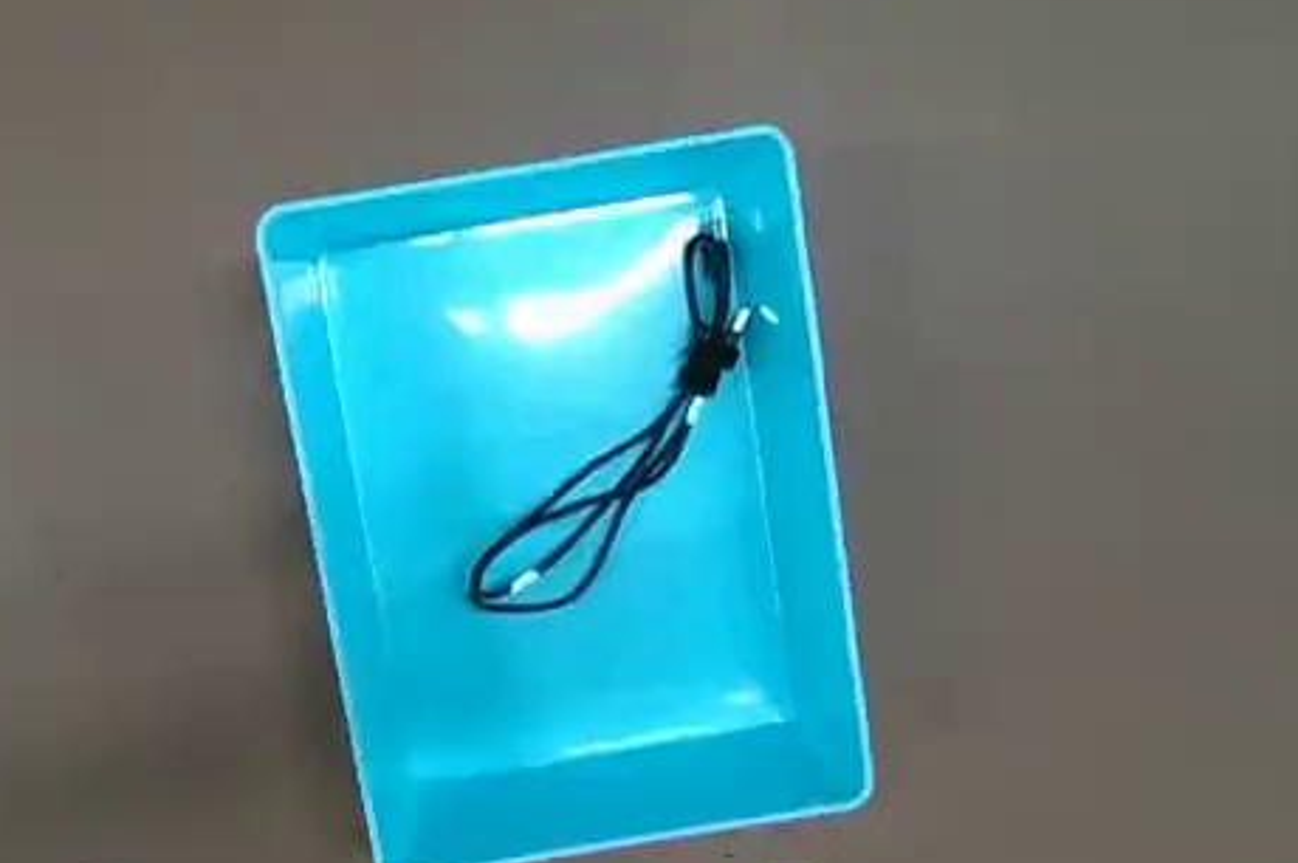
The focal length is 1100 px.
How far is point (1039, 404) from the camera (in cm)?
60.2
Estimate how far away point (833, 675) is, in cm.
54.1
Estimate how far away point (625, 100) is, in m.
0.579
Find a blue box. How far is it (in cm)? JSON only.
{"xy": [481, 328], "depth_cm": 59.2}
